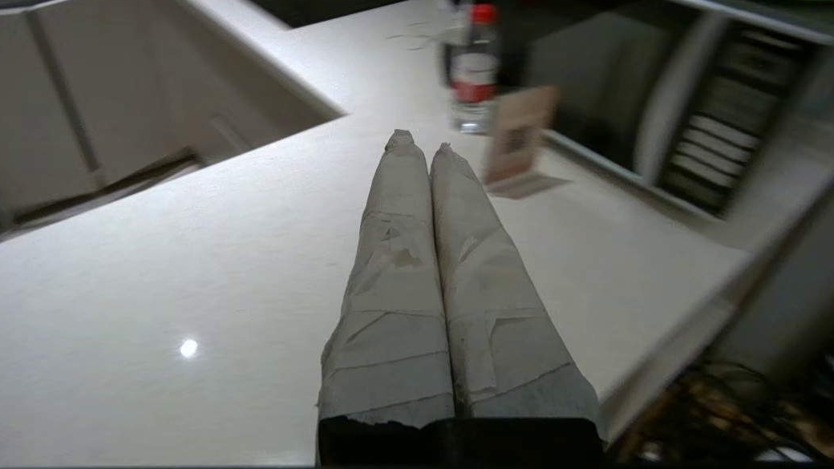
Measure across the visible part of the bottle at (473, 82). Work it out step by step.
True span ~ 19.6 cm
Opposite edges: (471, 132), (478, 4)
Apparent span = sqrt((478 - 471)**2 + (132 - 4)**2) = 128 px
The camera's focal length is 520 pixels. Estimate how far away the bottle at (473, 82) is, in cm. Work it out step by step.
Depth = focal length * true span / apparent span = 520 * 19.6 / 128 = 79.6 cm
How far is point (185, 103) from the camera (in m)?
1.698
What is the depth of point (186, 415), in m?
0.483
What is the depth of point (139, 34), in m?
1.569
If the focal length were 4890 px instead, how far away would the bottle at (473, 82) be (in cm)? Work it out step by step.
Depth = focal length * true span / apparent span = 4890 * 19.6 / 128 = 748.8 cm
